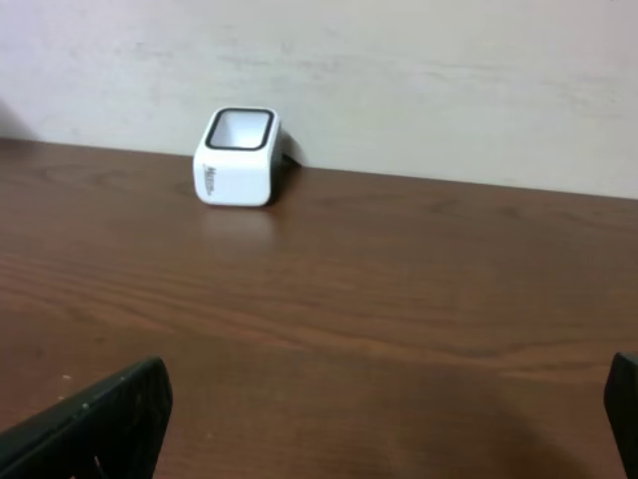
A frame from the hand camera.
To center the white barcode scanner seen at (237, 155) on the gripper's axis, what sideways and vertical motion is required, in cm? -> Shift 16.6 cm to the left and 4.5 cm down.
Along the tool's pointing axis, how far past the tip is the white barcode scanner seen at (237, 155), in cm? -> Approx. 40.4 cm.
